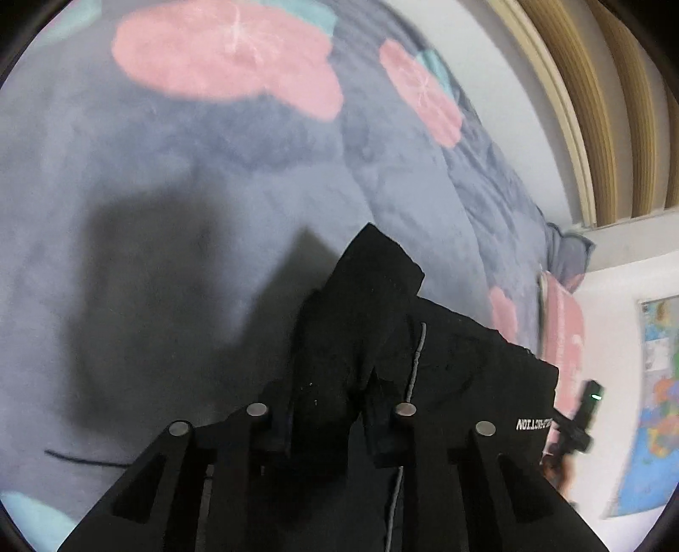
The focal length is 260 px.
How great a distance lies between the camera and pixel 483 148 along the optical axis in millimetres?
426

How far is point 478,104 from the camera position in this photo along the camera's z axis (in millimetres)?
437

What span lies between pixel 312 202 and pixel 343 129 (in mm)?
89

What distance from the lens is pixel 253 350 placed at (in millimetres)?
133

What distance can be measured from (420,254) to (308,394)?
0.19 meters

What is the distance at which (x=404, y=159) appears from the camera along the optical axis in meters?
0.25

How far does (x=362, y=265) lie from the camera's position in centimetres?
14.1

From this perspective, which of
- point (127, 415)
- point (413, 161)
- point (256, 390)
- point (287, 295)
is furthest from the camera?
point (413, 161)

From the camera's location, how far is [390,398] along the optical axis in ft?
0.31

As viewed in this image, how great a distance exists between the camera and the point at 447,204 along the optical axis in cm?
30.1

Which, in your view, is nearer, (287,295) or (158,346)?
(158,346)

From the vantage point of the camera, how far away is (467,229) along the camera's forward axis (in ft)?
1.09

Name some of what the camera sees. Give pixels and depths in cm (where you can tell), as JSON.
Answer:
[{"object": "grey bed blanket", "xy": [169, 191], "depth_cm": 11.0}, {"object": "black garment", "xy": [458, 374]}, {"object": "wall map", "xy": [654, 403]}]

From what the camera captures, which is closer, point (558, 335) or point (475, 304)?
point (475, 304)

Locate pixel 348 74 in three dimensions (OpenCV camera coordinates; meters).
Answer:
(0.014, -0.226, 0.208)

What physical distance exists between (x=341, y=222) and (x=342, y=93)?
0.14 metres

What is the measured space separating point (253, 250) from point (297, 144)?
88mm

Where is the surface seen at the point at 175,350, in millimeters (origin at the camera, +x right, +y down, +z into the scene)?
(-77, 29, 107)
